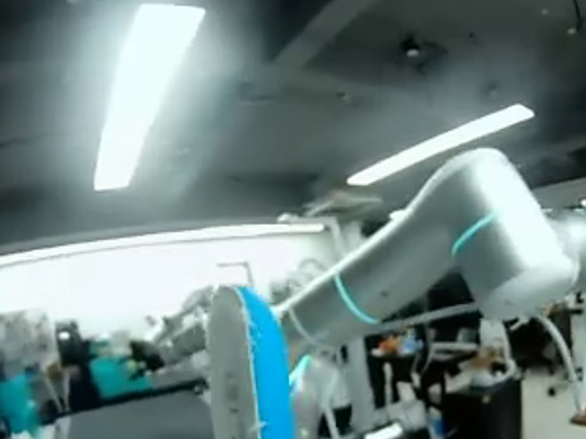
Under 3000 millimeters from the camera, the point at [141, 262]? No
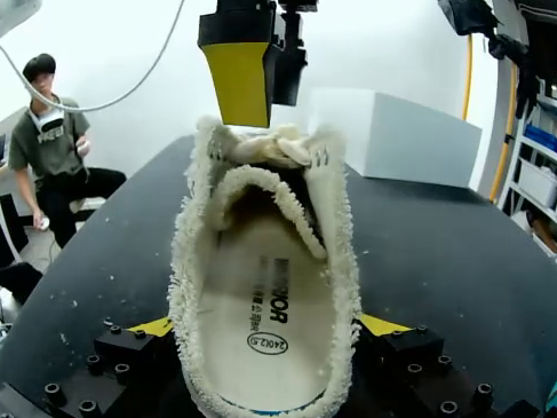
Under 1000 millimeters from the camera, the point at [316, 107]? Yes
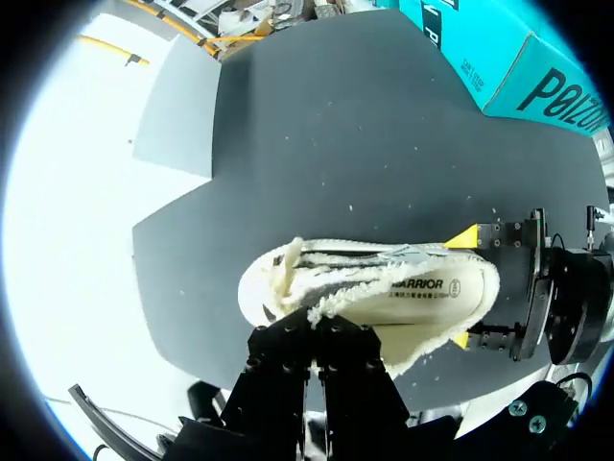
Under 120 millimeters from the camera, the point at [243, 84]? No
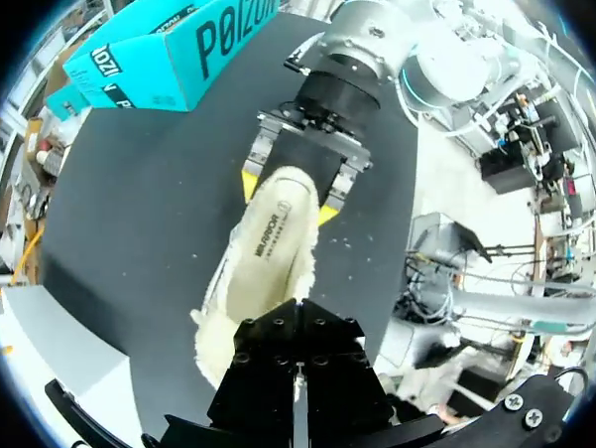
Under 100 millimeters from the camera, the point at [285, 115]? No
